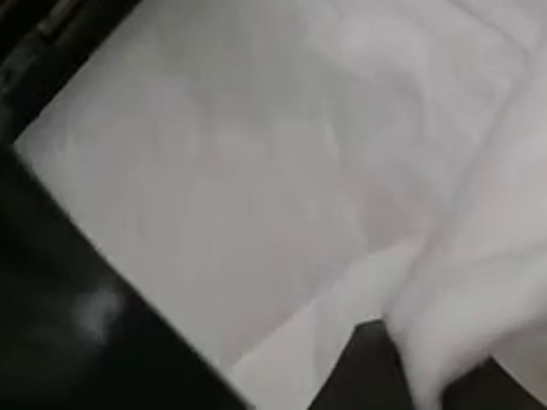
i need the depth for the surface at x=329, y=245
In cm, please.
It's about 32.0 cm away.

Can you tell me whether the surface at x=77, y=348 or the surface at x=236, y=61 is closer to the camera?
Pretty sure it's the surface at x=77, y=348.

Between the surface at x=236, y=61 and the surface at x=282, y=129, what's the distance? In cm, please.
My estimate is 5.0 cm.

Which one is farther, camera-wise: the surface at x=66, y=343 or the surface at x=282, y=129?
The surface at x=282, y=129 is deeper.

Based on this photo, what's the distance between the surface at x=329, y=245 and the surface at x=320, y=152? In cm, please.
Around 4.4 cm.

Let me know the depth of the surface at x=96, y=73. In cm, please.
About 42.5 cm.

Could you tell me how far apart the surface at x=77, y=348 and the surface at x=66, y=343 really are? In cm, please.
Somewhere around 0.2 cm.

